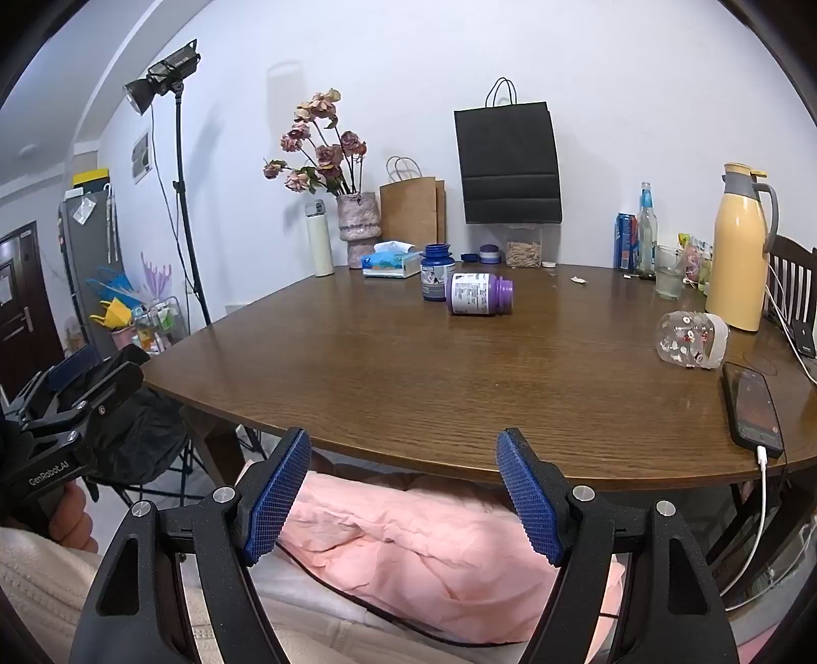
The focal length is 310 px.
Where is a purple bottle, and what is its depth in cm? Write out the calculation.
Location: (480, 293)
Endpoints: (445, 293), (512, 294)
Span in the image = √((512 - 445)² + (294 - 293)²) = 67 px
Actual span ≈ 10.1 cm
Depth = focal length × actual span / span in the image = 310 × 10.1 / 67 = 46.7 cm
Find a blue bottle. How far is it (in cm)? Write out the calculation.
Location: (438, 263)
Endpoints: (438, 243), (438, 300)
Span in the image = 300 - 243 = 57 px
Actual span ≈ 10.2 cm
Depth = focal length × actual span / span in the image = 310 × 10.2 / 57 = 55.5 cm
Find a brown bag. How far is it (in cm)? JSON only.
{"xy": [412, 204], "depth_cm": 84.1}
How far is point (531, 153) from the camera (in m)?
0.61
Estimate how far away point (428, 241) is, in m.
0.85
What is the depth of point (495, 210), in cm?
71.8
